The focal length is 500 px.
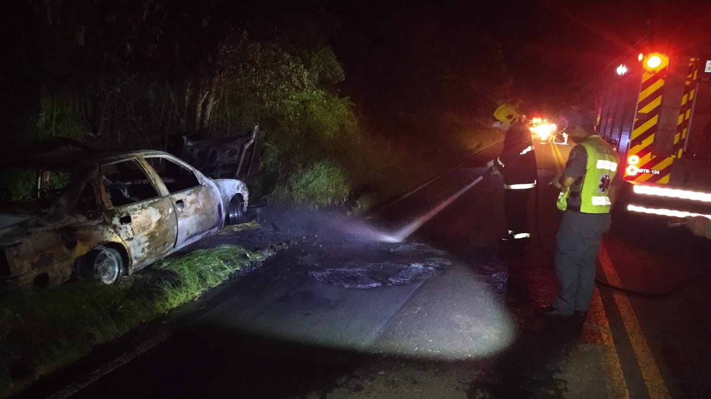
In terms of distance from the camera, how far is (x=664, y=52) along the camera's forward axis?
21.9 feet

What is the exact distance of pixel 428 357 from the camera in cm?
390

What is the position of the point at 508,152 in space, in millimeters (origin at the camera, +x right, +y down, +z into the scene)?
(2082, -641, 6781)

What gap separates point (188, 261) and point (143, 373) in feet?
7.30

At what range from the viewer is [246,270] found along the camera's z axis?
19.6ft

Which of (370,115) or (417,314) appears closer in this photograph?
(417,314)

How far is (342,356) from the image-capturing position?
3906 mm

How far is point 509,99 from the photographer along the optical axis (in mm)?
39750

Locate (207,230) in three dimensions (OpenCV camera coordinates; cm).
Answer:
(-196, 41, 659)

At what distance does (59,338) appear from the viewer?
157 inches

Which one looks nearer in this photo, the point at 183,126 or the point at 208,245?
the point at 208,245

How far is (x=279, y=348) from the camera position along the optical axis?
4031mm

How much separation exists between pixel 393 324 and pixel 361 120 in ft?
44.5

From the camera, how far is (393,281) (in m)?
5.59

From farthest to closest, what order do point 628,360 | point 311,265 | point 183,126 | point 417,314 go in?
1. point 183,126
2. point 311,265
3. point 417,314
4. point 628,360

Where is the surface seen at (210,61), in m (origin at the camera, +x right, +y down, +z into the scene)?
(-3.02, -2.88, 10.41)

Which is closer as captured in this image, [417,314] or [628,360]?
[628,360]

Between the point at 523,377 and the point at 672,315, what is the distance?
7.22 ft

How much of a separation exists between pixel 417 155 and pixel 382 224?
29.8ft

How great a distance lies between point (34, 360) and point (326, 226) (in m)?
4.98

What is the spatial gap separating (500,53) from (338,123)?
79.2 ft

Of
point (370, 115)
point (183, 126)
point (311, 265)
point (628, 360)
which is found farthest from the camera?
point (370, 115)

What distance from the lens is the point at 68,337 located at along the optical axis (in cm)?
404
